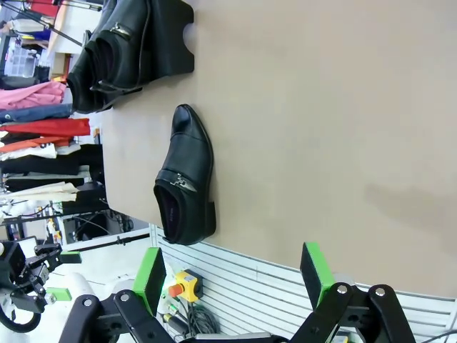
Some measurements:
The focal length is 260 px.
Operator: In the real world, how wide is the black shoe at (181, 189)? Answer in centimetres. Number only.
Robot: 10.1
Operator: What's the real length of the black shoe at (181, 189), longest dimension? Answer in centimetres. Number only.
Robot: 27.3
